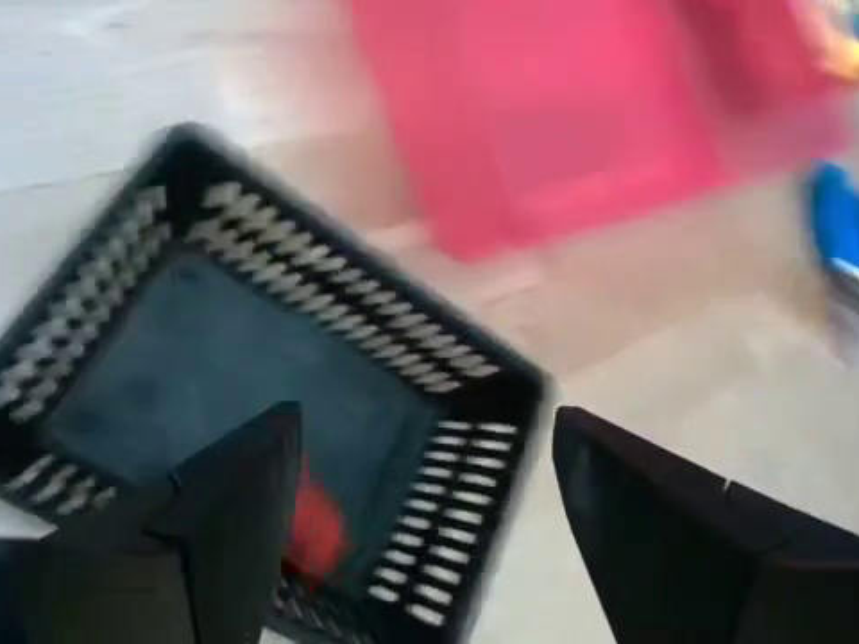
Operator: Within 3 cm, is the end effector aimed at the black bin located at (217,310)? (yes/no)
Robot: no
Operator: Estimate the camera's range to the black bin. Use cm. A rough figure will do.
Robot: about 22 cm
